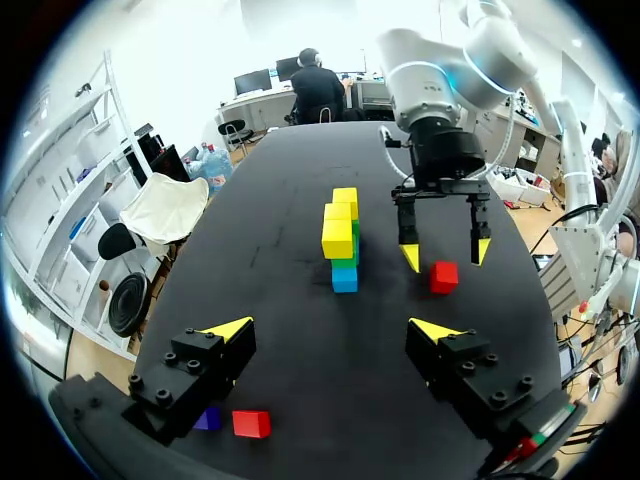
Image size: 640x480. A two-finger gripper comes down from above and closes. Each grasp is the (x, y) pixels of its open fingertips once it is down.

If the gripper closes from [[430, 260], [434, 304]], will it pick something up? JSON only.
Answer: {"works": true}

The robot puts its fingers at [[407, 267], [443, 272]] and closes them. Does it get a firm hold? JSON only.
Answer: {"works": false, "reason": "finger_hits_object"}

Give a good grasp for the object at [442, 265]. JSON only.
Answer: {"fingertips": [[420, 281], [460, 284]]}

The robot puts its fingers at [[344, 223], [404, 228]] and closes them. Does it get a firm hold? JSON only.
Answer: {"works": false, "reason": "finger_hits_object"}

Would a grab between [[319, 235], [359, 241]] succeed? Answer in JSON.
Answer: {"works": true}

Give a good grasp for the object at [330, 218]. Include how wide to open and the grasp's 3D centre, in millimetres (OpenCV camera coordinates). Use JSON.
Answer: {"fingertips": [[319, 229], [361, 231]], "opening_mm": 54, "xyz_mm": [13, -18, 261]}

